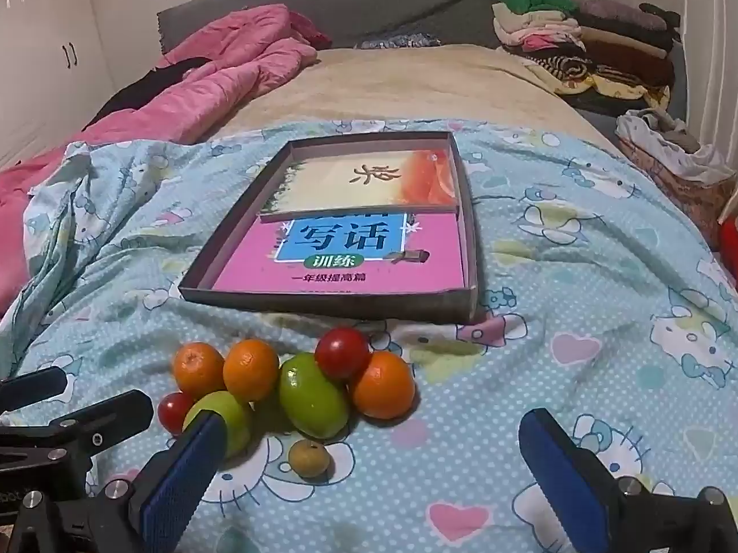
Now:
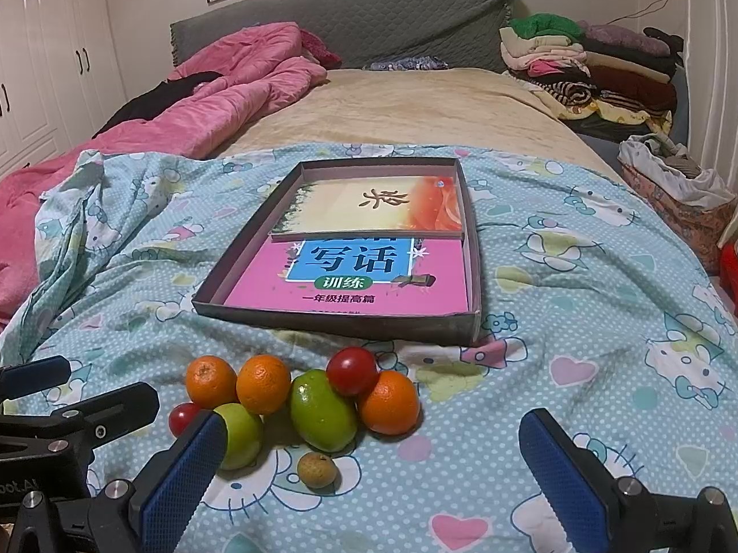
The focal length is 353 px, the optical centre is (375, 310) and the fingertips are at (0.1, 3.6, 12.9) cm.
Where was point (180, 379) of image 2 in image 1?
[168, 368]
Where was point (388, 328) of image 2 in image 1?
[380, 307]
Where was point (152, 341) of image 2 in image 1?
[140, 330]
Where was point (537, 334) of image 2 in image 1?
[537, 310]
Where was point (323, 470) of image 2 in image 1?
[314, 459]
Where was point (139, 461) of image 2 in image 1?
[131, 454]
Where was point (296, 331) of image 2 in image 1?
[284, 313]
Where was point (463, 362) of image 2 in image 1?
[459, 341]
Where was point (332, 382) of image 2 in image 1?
[321, 366]
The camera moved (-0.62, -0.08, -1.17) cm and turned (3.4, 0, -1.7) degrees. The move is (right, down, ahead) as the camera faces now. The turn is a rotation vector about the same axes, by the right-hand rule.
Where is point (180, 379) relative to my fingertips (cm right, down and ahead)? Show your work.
In image 1: (168, 368)
Lens distortion: too large to triangulate
Depth by eye ≈ 24.6 cm
Right of the camera ≈ -15.6 cm
Down from the camera ≈ 5.5 cm
Offset = (right, down, depth) - fingertips = (-15.6, 5.5, 24.6) - (0.1, 3.6, 12.9) = (-15.7, 1.9, 11.7) cm
Between the fingers? no
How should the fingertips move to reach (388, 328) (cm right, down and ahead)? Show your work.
In image 1: (380, 307)
Lens distortion: small
Without the rotation = (380, 307) rotated by (-3.4, 0, 1.7) degrees = (380, 328)
Disparity in x = 380 - 388 = -8 px, too small to triangulate
Depth by eye ≈ 24.3 cm
Right of the camera = (x - centre x) × depth / focal length = (388 - 375) × 24.3 / 353 = 0.9 cm
Down from the camera = (y - centre y) × depth / focal length = (328 - 310) × 24.3 / 353 = 1.2 cm
Offset = (right, down, depth) - fingertips = (0.9, 1.2, 24.3) - (0.1, 3.6, 12.9) = (0.8, -2.4, 11.4) cm
Between the fingers? no
